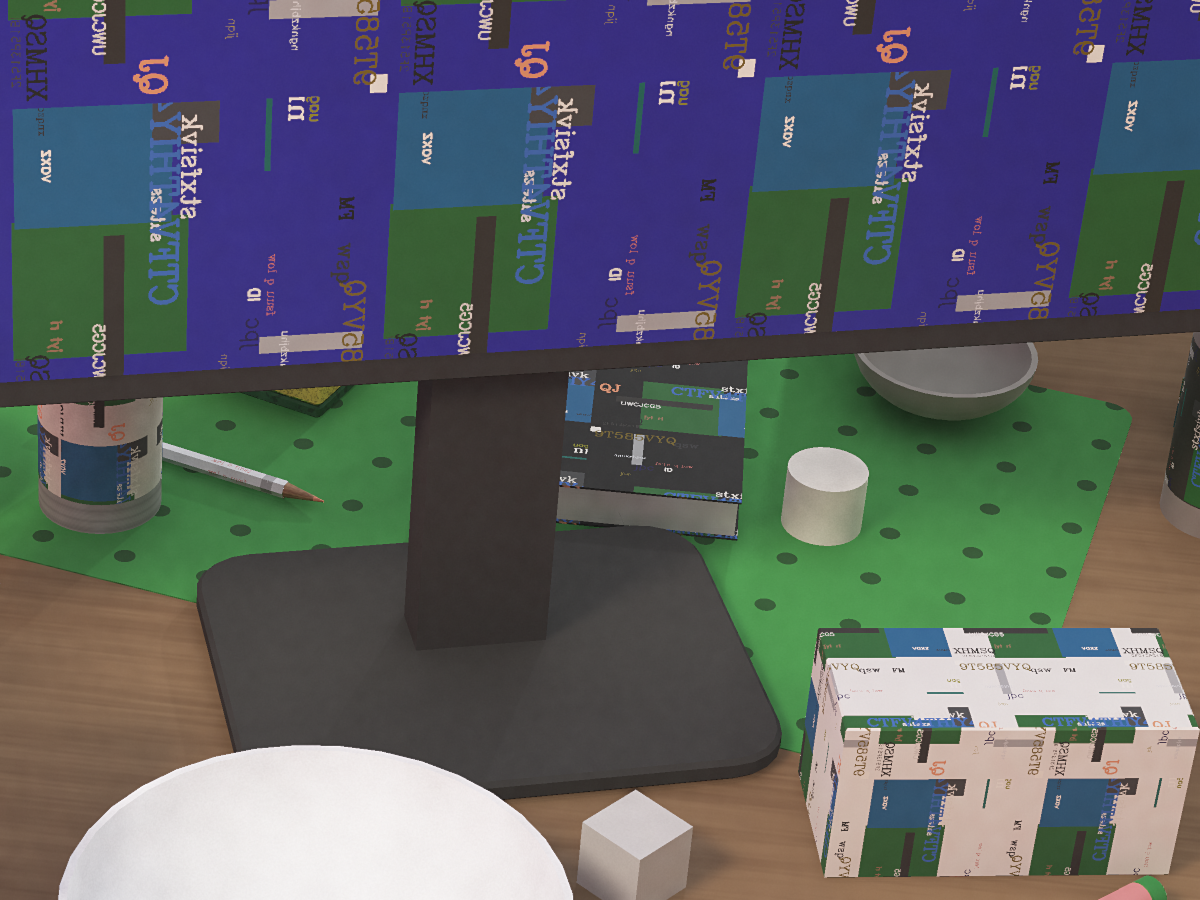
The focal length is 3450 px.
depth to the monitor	1.32m.
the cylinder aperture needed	0.04m.
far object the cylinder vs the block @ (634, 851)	The cylinder.
